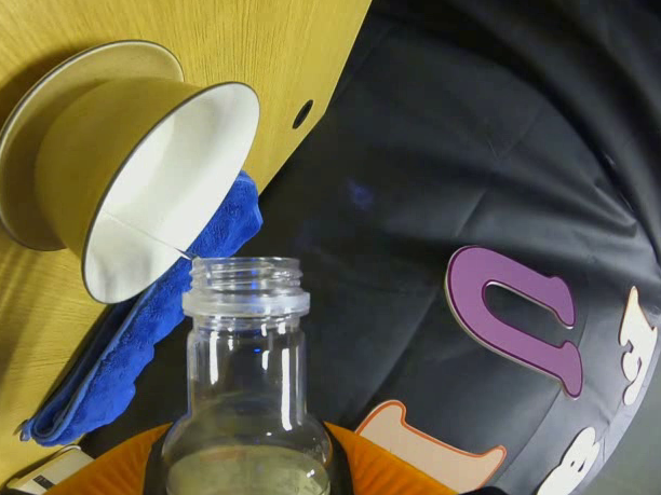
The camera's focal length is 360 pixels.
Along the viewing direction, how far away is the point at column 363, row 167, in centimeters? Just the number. 62.1
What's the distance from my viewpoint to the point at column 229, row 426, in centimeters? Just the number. 9.0
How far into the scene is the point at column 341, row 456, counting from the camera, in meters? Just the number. 0.099
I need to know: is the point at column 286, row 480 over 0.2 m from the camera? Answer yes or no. no
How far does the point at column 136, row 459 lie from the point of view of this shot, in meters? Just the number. 0.080
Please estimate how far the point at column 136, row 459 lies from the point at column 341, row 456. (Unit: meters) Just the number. 0.072
